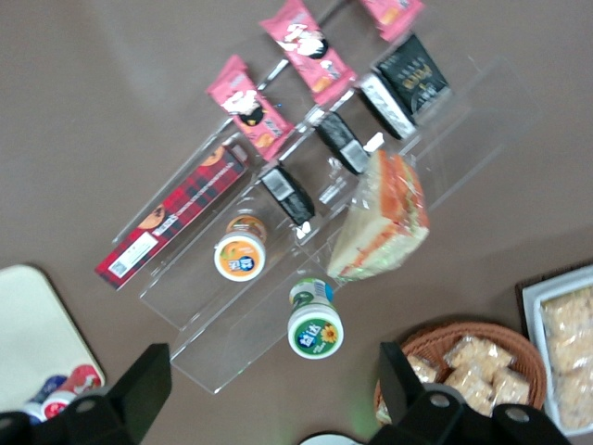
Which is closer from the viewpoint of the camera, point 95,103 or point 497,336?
point 95,103

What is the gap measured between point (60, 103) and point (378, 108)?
0.44 meters

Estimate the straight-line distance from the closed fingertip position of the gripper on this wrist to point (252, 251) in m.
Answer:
0.24

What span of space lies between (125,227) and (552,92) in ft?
2.19

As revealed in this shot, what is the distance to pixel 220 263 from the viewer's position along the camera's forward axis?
15.44 inches

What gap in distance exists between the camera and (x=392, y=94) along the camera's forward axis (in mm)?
371

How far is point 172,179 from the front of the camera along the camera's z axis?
0.53m

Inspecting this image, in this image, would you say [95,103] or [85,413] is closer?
[85,413]

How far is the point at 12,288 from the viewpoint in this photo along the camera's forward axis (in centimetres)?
57.8

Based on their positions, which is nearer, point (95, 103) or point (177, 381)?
point (95, 103)

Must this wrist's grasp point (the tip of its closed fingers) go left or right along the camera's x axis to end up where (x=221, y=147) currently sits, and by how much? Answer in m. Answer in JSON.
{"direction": "left", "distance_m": 0.081}

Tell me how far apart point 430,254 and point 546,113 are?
26.7 centimetres

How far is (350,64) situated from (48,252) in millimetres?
546

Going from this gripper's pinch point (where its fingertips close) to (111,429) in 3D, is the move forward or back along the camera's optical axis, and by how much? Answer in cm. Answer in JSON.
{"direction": "back", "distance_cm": 7.1}

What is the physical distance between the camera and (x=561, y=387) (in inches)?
23.46

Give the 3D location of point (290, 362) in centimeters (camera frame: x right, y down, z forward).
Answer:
(-1.8, 25.0, 63.8)

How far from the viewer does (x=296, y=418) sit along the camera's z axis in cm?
67.4

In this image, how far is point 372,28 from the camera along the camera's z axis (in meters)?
0.48

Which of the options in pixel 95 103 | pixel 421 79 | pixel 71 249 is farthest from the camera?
pixel 71 249

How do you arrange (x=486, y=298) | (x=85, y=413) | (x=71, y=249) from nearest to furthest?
(x=85, y=413), (x=71, y=249), (x=486, y=298)

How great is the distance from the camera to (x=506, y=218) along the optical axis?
0.57 metres

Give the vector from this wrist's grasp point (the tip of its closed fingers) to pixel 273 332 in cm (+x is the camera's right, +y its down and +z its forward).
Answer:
(-2.4, 8.4, 29.2)

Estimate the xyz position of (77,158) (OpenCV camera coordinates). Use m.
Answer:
(-0.329, -0.095, 0.522)

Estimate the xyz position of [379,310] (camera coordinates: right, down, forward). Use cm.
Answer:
(13.5, 14.9, 61.1)

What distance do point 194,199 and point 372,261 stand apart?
8.76 inches

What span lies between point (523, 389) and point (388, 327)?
246mm

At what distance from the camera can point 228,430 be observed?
679 millimetres
